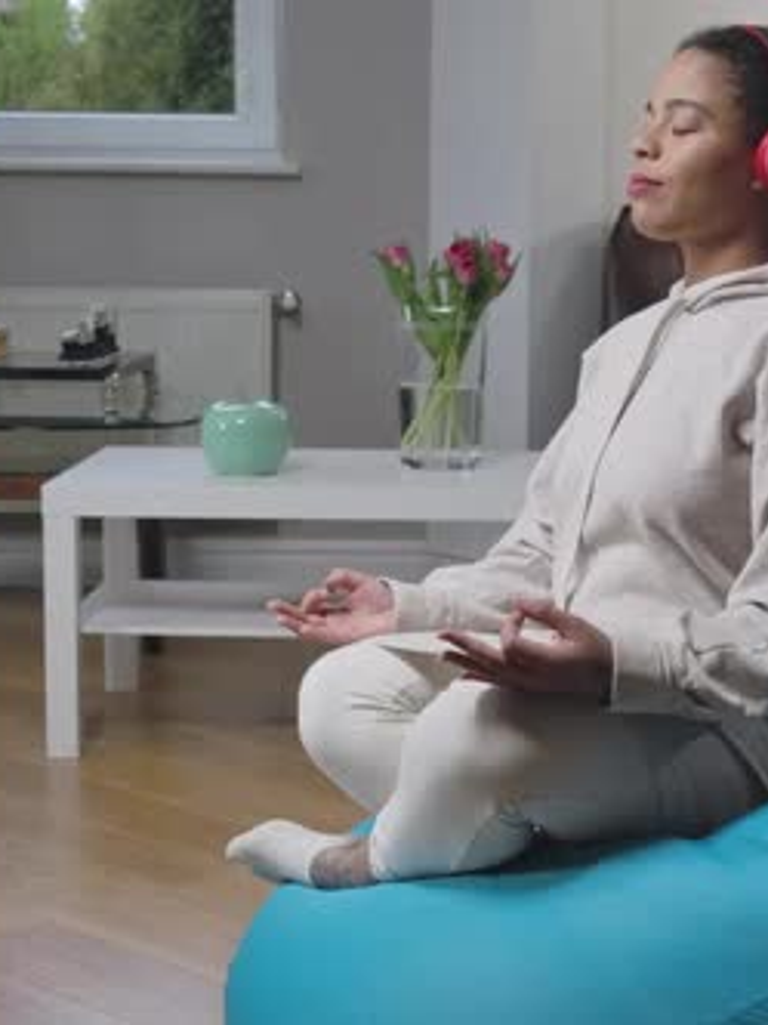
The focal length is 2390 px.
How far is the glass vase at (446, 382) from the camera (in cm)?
374.2
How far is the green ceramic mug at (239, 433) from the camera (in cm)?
359.2
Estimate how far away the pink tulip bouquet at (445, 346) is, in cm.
369.3
